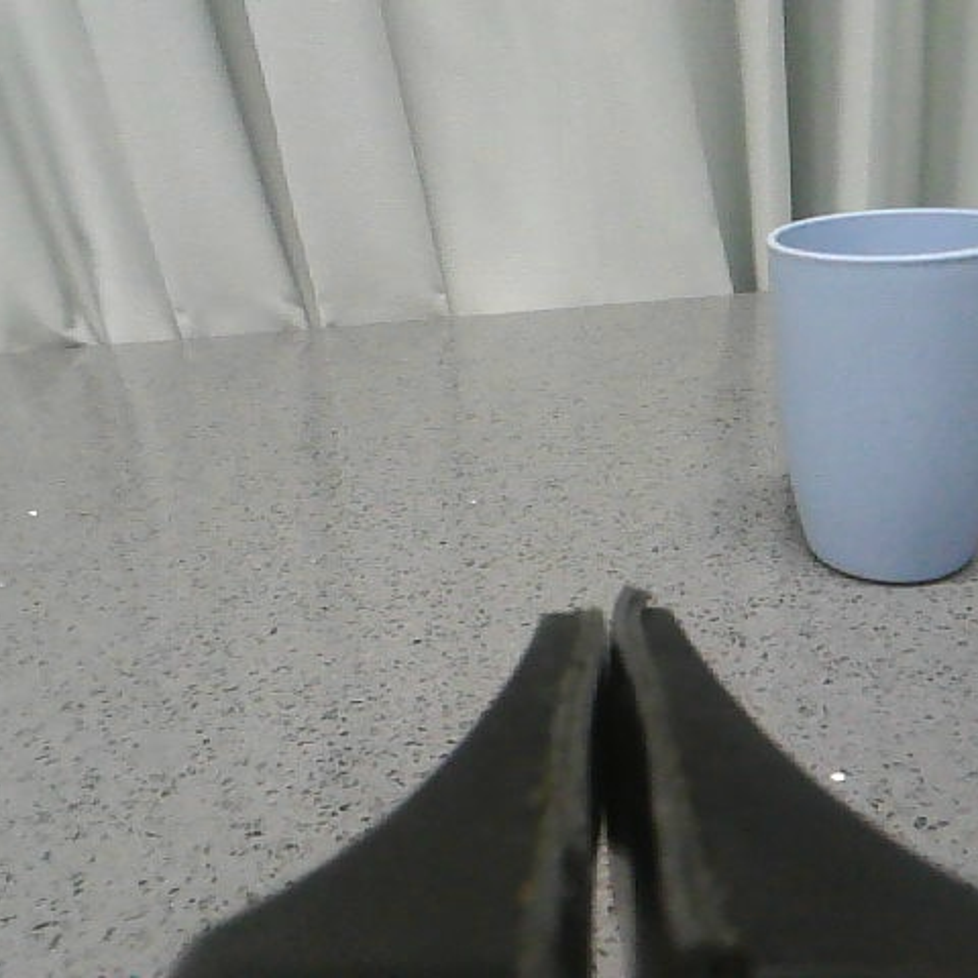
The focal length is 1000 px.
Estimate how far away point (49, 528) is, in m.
0.402
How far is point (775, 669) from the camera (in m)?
0.275
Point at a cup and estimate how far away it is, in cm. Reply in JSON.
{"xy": [903, 306], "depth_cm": 26.5}
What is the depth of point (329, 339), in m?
0.650
